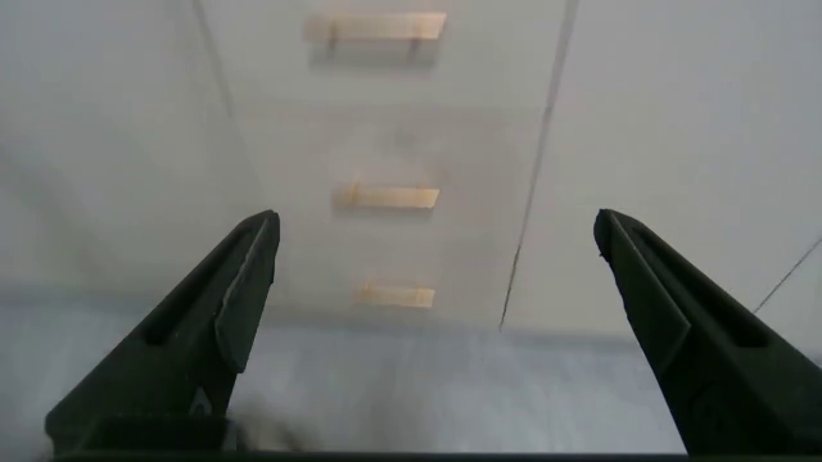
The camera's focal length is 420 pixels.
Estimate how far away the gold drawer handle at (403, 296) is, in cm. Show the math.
True size: about 14.8 cm
Endpoints: (357, 292), (433, 299)
Size in the image = sqrt((433 - 357)^2 + (299 - 292)^2) = 76 px
Depth = focal length * true size / size in the image = 420 * 14.8 / 76 = 81.8 cm
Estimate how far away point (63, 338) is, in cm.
88.4
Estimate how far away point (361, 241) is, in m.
0.712
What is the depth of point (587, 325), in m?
0.830
